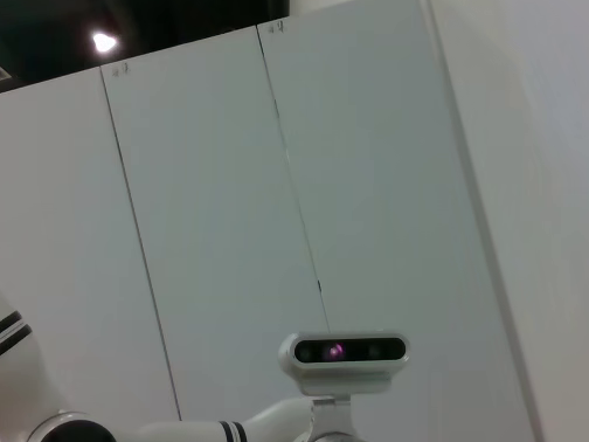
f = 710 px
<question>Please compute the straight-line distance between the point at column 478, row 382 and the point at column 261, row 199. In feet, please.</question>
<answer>2 ft</answer>
